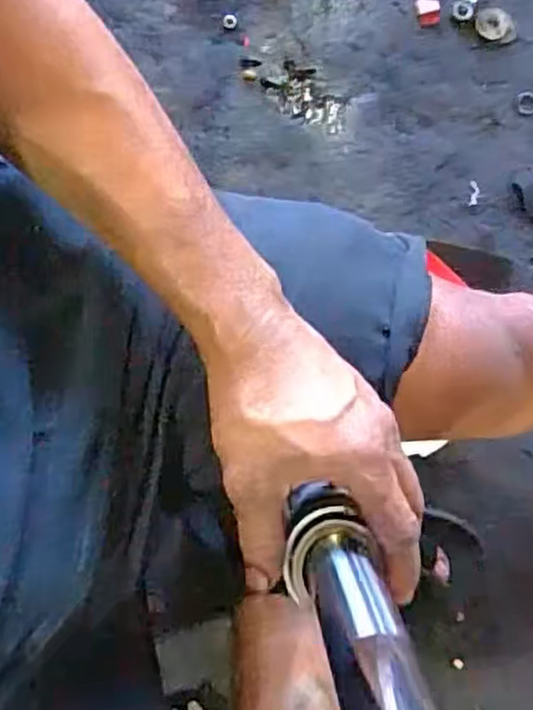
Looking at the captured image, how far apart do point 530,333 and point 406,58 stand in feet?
1.238

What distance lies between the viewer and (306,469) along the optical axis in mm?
336

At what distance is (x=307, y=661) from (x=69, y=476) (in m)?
0.225

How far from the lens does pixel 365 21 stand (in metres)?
0.701

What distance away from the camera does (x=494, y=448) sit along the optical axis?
0.680 m

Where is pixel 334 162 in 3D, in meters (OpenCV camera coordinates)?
(0.069, -0.197, 0.702)

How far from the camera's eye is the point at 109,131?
0.299m

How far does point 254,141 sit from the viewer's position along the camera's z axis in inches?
27.94

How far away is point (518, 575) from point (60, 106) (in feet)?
1.926

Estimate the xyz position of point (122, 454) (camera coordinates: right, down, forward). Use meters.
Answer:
(-0.070, 0.046, 0.376)

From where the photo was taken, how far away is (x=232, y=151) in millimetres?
713

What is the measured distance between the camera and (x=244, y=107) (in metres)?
0.709

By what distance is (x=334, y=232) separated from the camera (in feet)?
1.509

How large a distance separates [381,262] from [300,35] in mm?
374

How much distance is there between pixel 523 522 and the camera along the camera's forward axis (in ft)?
2.228

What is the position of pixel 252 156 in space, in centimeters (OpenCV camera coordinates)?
(-1.3, -20.6, 71.1)
